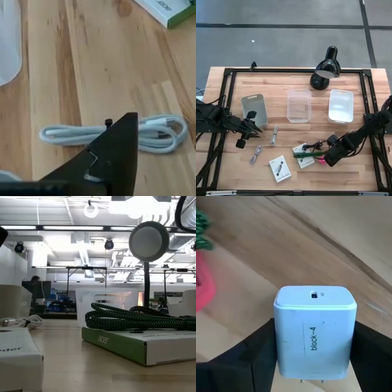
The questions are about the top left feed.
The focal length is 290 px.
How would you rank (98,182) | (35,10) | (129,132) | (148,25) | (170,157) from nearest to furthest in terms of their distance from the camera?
(98,182) → (129,132) → (170,157) → (148,25) → (35,10)

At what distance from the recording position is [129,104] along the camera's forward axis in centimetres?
26.0

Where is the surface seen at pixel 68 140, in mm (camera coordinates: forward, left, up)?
(239, 23, -33)

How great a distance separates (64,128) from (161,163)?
0.274 feet

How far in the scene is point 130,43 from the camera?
296 mm

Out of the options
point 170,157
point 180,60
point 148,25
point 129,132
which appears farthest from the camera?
point 148,25

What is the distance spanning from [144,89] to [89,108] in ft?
0.175

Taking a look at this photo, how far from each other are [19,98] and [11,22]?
7.8 cm

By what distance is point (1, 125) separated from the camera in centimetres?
27.4

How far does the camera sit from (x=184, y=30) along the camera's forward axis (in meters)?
0.292

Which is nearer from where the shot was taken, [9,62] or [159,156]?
[159,156]

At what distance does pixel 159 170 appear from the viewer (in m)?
0.226

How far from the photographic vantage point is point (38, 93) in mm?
285

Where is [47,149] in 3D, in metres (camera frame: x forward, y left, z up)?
(0.253, 0.041, -0.043)

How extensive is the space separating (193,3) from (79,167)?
0.890 feet

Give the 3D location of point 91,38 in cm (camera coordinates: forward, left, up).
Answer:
(30.9, 0.6, 6.4)

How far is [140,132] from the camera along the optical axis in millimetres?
229

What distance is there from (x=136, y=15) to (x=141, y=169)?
0.567ft

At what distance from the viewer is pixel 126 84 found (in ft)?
0.888

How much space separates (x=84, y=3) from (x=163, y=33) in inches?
4.12

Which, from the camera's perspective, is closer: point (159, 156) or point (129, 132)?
point (129, 132)

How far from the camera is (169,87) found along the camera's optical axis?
0.261m
